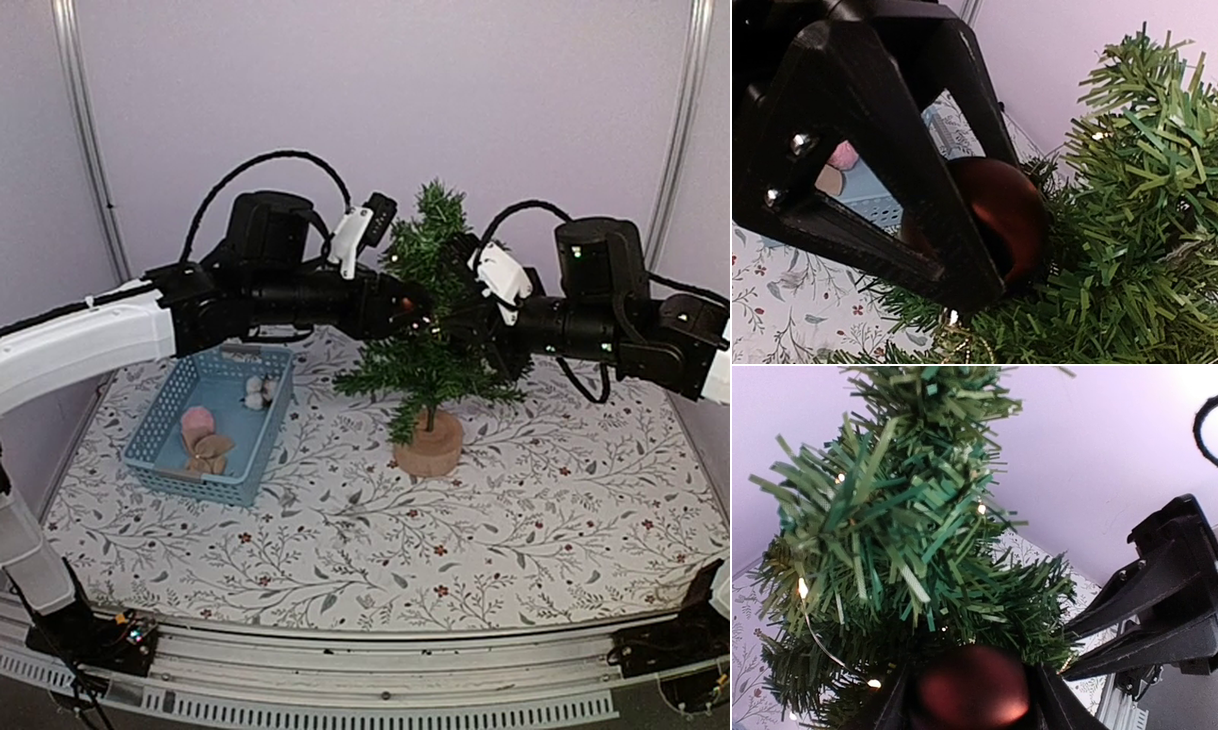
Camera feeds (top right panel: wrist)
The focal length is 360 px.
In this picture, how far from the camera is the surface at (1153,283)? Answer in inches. Around 4 in.
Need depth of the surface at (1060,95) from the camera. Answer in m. It's 0.67 m away.
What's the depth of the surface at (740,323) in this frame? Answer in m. It's about 0.33 m away.
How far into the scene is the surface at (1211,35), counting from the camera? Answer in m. 0.42 m from the camera.
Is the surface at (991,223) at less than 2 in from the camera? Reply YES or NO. NO.
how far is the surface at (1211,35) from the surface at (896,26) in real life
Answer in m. roughly 0.51 m
